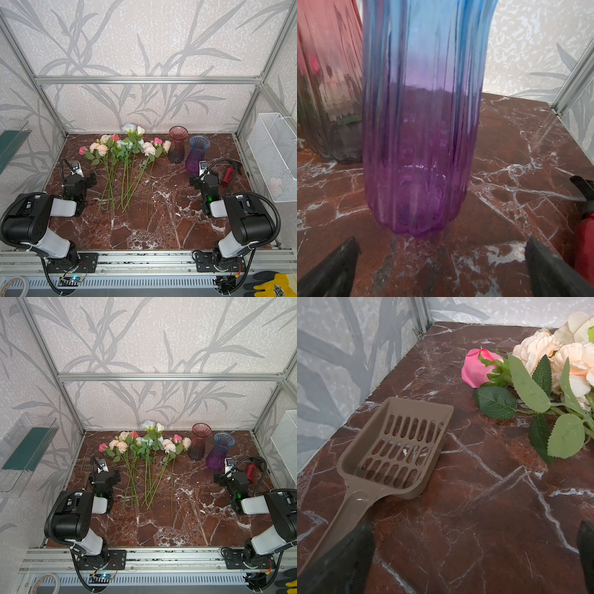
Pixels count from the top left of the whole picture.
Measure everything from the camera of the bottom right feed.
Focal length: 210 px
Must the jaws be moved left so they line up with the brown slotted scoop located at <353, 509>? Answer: Yep
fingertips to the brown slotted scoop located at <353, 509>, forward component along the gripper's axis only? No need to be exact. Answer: Roughly 6 centimeters
